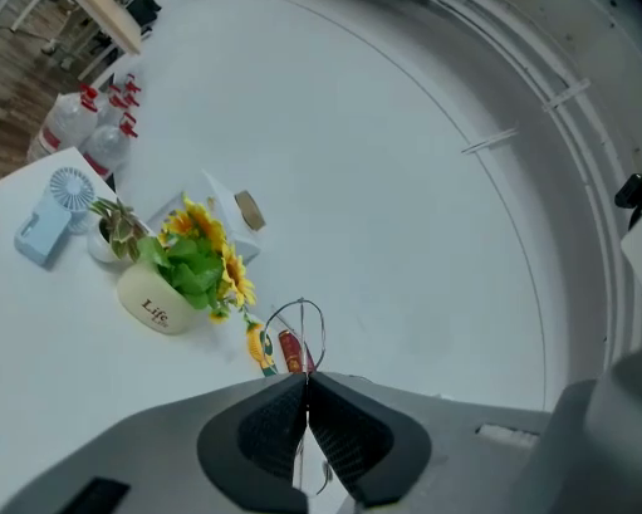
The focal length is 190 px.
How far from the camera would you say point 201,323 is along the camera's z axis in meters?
0.327

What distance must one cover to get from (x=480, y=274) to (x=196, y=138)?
1.829 meters

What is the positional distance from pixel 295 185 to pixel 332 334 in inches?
29.29

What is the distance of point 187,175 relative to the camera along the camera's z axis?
930mm

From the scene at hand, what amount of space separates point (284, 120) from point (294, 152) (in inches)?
9.75

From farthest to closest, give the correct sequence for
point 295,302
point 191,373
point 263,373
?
point 295,302 → point 263,373 → point 191,373

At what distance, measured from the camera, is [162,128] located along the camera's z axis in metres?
0.975

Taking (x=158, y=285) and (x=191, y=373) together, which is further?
(x=191, y=373)

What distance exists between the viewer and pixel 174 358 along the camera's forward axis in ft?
0.710

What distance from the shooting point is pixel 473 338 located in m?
0.831

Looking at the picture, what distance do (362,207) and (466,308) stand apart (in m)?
0.758

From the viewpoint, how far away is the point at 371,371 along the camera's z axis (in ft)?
2.661

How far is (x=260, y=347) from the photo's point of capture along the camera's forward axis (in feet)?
1.403

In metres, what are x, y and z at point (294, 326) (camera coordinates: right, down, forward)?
(-0.122, 0.322, 0.839)

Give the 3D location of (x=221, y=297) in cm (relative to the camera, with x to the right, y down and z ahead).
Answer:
(-14.4, 5.7, 25.0)

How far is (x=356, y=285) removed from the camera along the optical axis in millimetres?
860

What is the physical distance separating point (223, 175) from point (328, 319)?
0.934 metres

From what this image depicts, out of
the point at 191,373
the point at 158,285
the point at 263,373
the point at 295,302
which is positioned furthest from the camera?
the point at 295,302

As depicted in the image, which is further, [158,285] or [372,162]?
[372,162]

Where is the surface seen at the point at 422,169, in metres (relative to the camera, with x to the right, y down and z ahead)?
(0.547, -0.480, 0.931)

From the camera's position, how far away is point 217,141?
0.950 meters

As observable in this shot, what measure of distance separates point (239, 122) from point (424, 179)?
3.579ft

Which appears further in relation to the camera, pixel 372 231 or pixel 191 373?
pixel 372 231
